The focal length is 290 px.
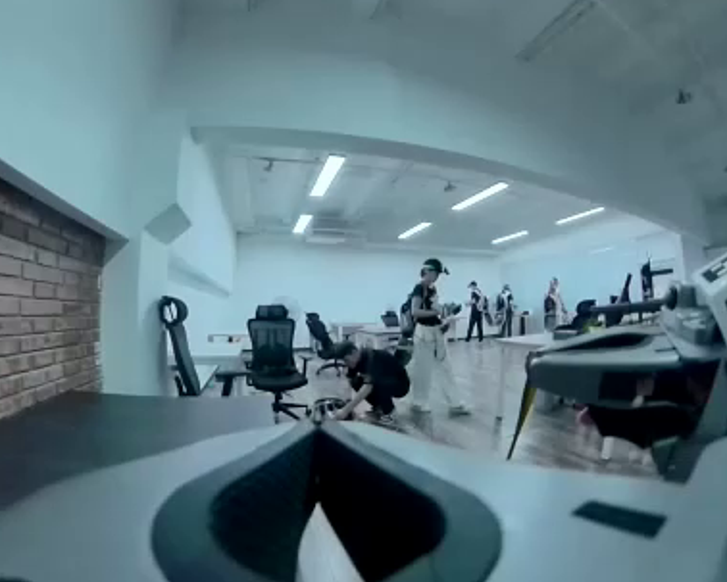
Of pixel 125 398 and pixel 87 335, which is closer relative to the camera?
pixel 125 398

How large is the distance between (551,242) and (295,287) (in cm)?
465.3

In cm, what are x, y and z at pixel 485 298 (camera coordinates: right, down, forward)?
(211.5, 13.8, 493.1)

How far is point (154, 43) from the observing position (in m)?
0.97

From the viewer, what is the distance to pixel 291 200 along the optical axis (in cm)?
442.6

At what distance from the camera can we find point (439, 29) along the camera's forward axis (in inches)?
76.73

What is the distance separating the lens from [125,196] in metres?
1.00

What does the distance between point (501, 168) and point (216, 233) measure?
10.457 feet

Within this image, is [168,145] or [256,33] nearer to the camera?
[168,145]

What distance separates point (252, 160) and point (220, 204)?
0.75 metres

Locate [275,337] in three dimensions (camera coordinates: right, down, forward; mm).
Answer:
(-893, 483, 2870)

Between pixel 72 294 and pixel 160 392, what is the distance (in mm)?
732

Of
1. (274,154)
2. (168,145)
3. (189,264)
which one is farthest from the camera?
(274,154)

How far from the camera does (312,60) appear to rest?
60.57 inches

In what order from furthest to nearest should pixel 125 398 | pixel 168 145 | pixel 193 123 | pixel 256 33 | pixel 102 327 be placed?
pixel 256 33
pixel 193 123
pixel 168 145
pixel 102 327
pixel 125 398

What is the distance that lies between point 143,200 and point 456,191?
13.280 feet

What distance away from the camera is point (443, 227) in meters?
4.82

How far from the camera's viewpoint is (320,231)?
454.2 cm

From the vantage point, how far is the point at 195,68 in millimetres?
1276

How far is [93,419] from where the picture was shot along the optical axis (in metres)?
0.58

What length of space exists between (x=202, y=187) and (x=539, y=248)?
5428 millimetres

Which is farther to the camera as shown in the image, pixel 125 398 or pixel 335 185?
pixel 335 185

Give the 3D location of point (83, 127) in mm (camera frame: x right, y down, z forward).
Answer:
(-904, -547, 612)
